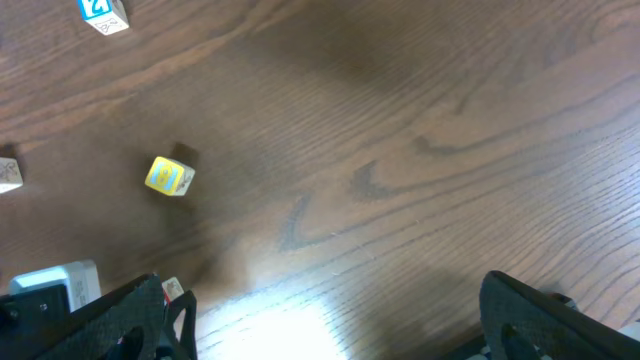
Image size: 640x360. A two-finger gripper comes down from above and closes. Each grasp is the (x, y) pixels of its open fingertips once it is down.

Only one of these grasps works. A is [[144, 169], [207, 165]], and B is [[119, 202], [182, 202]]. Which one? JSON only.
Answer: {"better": "A", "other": "slips"}

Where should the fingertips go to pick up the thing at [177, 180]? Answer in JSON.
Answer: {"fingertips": [[151, 156], [199, 197]]}

